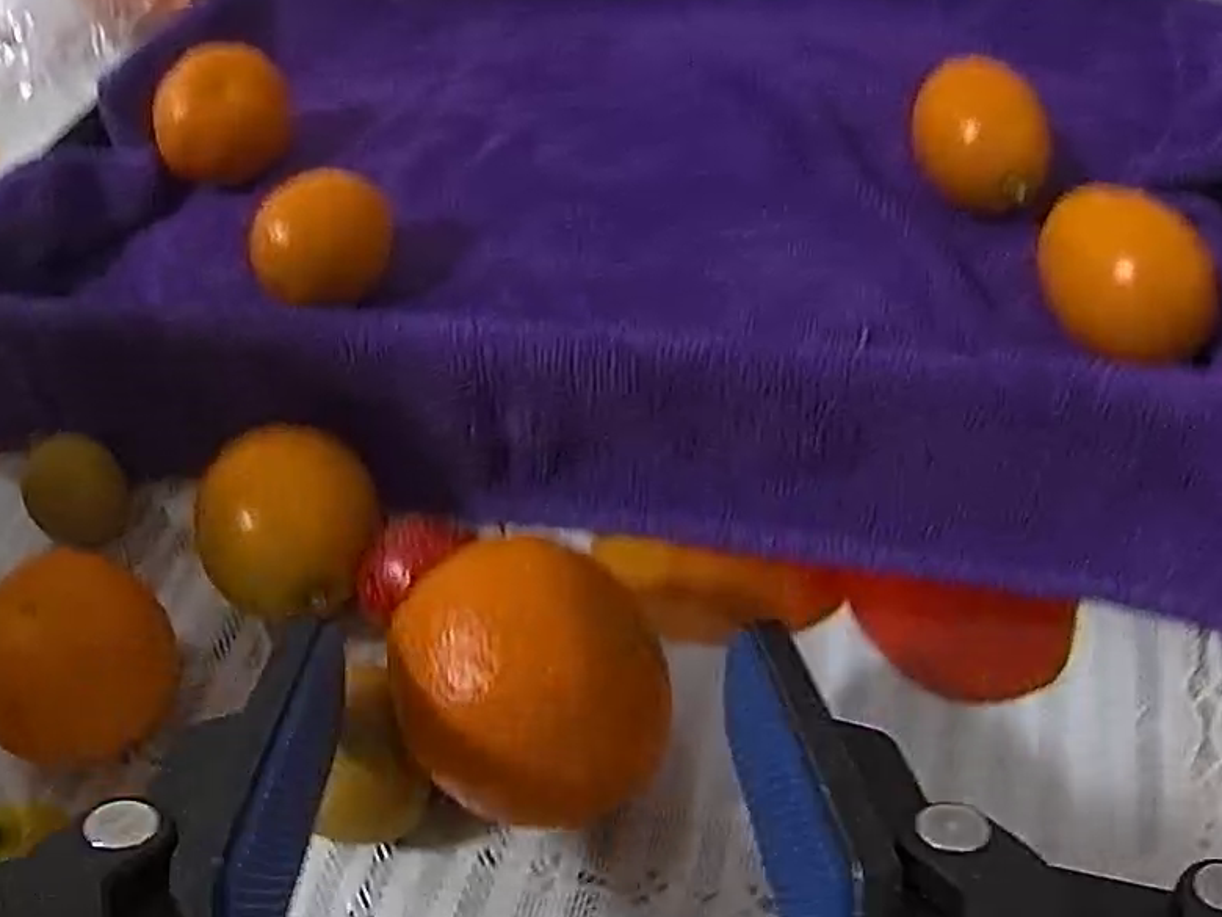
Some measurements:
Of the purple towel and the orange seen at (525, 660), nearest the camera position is the orange.
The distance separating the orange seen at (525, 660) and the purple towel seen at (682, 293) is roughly 11.4 cm.
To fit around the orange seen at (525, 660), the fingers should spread 3.2 cm.
